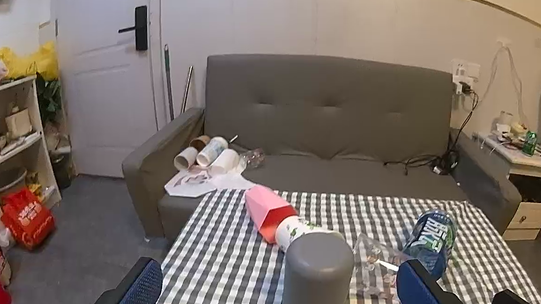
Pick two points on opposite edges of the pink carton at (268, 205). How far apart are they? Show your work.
Real size ~ 5.4 cm
Edges: (254, 224), (277, 195)
Apparent size = sqrt((277 - 254)**2 + (224 - 195)**2) = 37 px
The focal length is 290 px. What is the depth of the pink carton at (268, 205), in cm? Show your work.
Distance = focal length * real size / apparent size = 290 * 5.4 / 37 = 42.3 cm
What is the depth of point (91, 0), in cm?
116.4
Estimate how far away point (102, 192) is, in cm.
153.0
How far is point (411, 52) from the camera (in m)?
1.13
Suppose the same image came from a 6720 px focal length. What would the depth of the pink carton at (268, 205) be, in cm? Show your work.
Distance = focal length * real size / apparent size = 6720 * 5.4 / 37 = 980.8 cm
